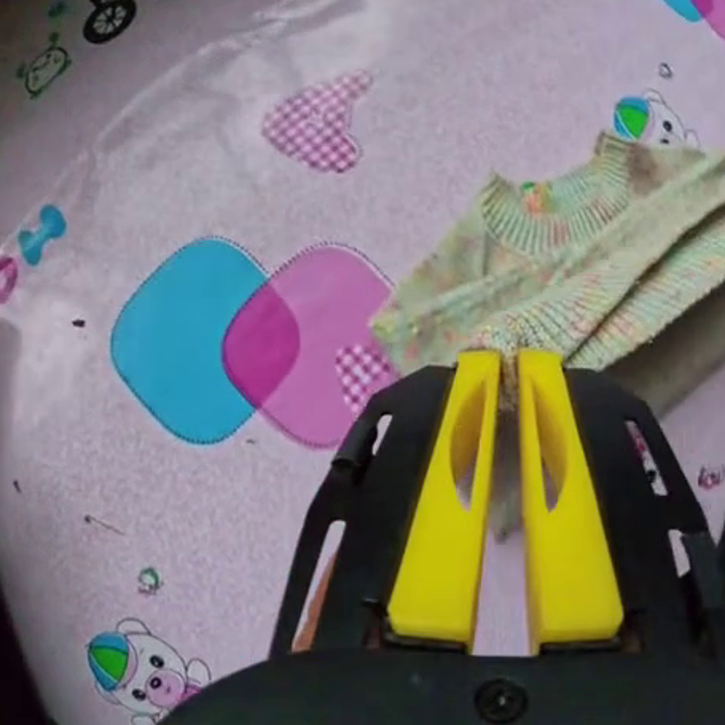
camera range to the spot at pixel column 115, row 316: 0.303m
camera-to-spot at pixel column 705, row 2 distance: 0.337m
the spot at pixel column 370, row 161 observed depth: 0.312m
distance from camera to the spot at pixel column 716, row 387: 0.322m
